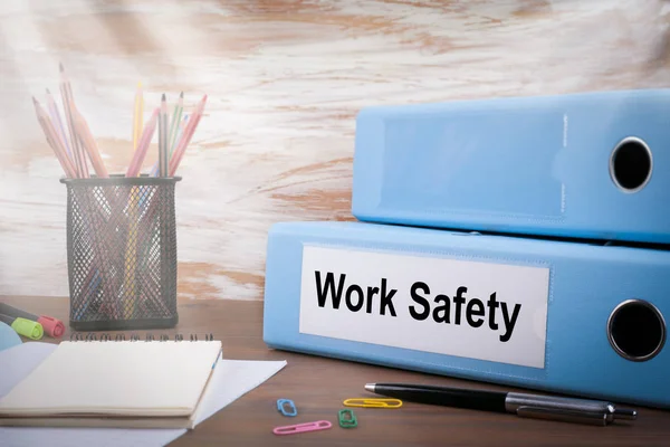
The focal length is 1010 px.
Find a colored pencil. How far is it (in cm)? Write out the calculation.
Position in the image: (72, 124)
Edge pixels: (60, 64), (83, 178)
Apparent size = sqrt((83 - 60)^2 + (178 - 64)^2) = 116 px
Real size: about 7.5 cm
Distance from the camera = focal length * real size / apparent size = 1010 * 7.5 / 116 = 65.3 cm
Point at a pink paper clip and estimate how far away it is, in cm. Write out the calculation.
Position in the image: (303, 427)
Edge pixels: (273, 431), (332, 424)
Apparent size = sqrt((332 - 273)^2 + (431 - 424)^2) = 59 px
Real size: about 2.8 cm
Distance from the camera = focal length * real size / apparent size = 1010 * 2.8 / 59 = 47.9 cm
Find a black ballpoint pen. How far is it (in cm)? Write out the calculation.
Position in the image: (508, 403)
Edge pixels: (365, 388), (635, 417)
Apparent size = sqrt((635 - 365)^2 + (417 - 388)^2) = 272 px
Real size: about 13.2 cm
Distance from the camera = focal length * real size / apparent size = 1010 * 13.2 / 272 = 49.0 cm
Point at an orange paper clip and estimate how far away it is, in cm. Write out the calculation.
Position in the image: (373, 402)
Edge pixels: (343, 402), (401, 403)
Apparent size = sqrt((401 - 343)^2 + (403 - 402)^2) = 58 px
Real size: about 2.9 cm
Distance from the camera = focal length * real size / apparent size = 1010 * 2.9 / 58 = 50.5 cm
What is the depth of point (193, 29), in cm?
73.4
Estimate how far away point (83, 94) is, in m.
0.726
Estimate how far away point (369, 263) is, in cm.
56.3
